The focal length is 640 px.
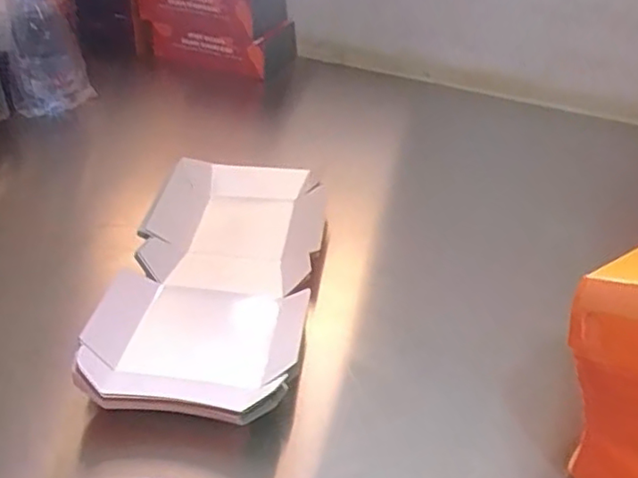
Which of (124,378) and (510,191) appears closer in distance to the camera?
(124,378)

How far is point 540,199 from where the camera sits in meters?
1.018

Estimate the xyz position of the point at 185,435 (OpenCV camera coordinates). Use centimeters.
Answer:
(-9.4, 13.8, 44.7)

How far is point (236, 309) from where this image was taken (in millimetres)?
542

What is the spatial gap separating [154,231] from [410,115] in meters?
0.585

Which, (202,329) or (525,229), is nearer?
(202,329)

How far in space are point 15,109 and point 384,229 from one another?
62.4 centimetres

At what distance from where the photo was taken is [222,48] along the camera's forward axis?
3.003 ft

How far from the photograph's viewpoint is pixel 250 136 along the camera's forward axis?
0.977 meters

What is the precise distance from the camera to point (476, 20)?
915mm

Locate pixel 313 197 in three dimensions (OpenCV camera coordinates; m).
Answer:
(-0.005, -0.041, 0.637)

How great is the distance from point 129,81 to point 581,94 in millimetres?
636

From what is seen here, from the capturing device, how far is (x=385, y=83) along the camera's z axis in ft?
3.274

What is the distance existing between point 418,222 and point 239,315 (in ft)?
2.115

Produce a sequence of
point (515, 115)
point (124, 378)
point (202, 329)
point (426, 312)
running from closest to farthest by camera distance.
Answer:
point (124, 378)
point (202, 329)
point (515, 115)
point (426, 312)

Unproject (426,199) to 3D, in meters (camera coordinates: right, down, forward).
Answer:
(0.185, -0.069, 1.106)

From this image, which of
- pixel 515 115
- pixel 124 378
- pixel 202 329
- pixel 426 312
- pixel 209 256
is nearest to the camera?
pixel 124 378

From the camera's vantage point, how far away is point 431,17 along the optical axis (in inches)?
38.20

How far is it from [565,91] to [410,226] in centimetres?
35.0

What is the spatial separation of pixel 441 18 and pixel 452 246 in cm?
38.4

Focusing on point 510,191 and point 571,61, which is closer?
point 571,61

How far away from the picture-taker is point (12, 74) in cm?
81.5

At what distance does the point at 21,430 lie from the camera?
462 mm
